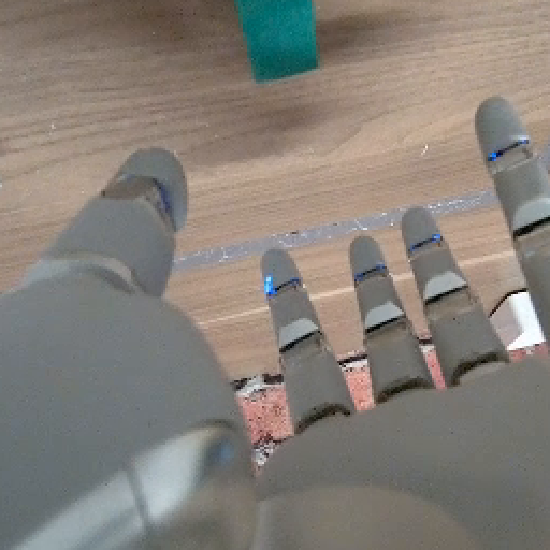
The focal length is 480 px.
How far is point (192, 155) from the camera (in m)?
0.239
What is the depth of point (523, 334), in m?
0.526
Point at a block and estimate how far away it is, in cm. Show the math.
Position in the image: (273, 18)
Endpoints: (242, 28), (315, 10)
Apparent span = √((315 − 242)² + (28 − 10)²) = 75 px
True span ≈ 2.6 cm
Distance = focal length × true span / apparent span = 480 × 2.6 / 75 = 16.6 cm
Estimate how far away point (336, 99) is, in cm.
23.1
